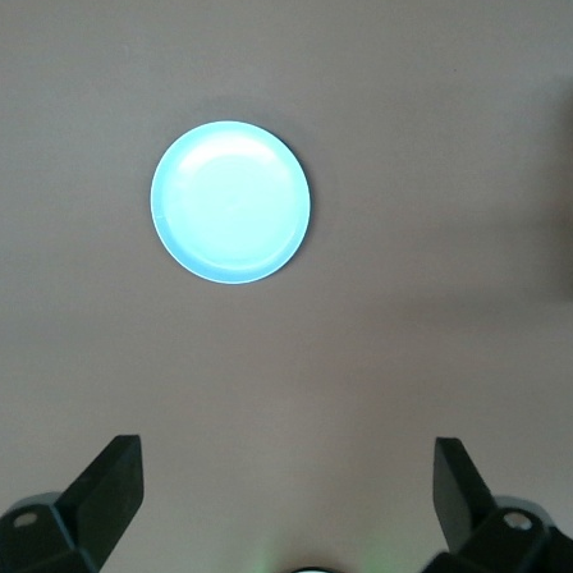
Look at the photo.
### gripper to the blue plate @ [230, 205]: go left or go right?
left

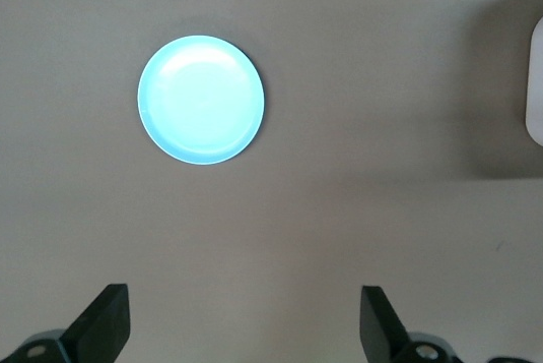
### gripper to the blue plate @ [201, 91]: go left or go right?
left

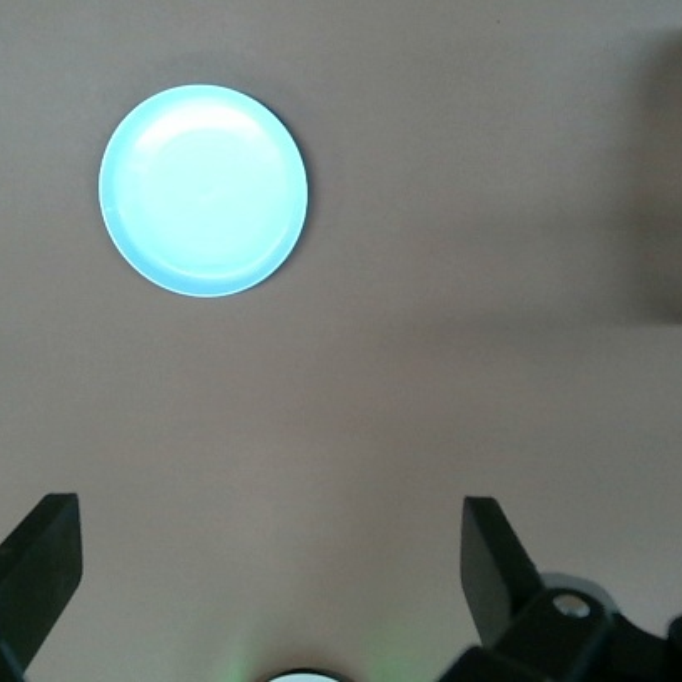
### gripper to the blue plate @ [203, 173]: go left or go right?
left

